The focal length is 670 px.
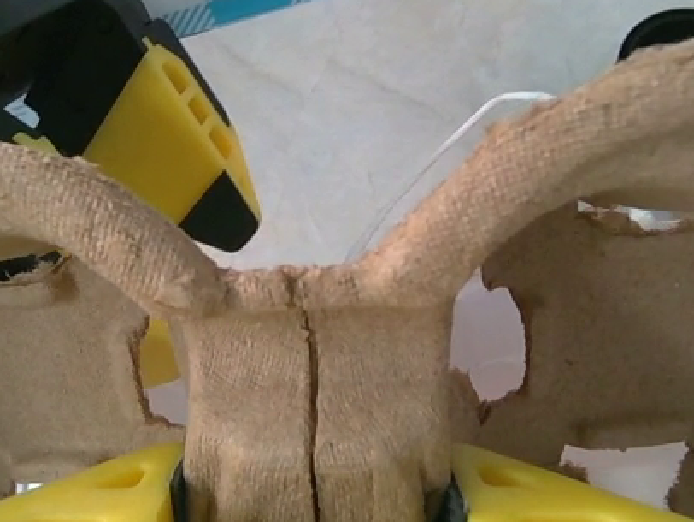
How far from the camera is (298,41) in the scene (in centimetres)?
63.0

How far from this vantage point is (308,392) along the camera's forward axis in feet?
0.235

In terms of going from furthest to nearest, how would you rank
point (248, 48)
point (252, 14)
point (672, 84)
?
point (252, 14)
point (248, 48)
point (672, 84)

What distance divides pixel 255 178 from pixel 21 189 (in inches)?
19.59

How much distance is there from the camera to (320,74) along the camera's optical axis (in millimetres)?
602

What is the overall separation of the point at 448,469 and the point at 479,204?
0.108 ft

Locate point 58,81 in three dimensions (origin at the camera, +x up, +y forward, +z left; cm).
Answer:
(5.0, 18.1, 8.1)

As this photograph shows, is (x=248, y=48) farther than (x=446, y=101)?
Yes

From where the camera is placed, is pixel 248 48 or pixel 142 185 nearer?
pixel 142 185

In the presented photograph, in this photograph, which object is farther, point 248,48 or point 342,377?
point 248,48

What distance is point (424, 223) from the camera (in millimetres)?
68

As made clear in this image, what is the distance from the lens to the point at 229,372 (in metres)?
0.072

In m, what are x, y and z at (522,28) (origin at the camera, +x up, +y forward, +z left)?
(0.203, 0.585, -0.152)

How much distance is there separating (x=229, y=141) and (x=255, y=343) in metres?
0.144

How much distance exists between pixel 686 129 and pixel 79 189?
2.35 inches

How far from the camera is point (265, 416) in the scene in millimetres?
71

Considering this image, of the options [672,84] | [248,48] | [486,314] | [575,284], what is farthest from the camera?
[248,48]

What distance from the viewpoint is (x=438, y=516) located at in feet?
0.265

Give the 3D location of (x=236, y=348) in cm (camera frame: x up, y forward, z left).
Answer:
(-0.9, 7.2, 1.2)

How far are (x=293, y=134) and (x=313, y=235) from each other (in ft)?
0.349

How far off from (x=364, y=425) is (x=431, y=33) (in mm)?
580

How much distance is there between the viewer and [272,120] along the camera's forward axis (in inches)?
23.02

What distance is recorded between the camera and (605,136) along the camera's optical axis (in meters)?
0.064
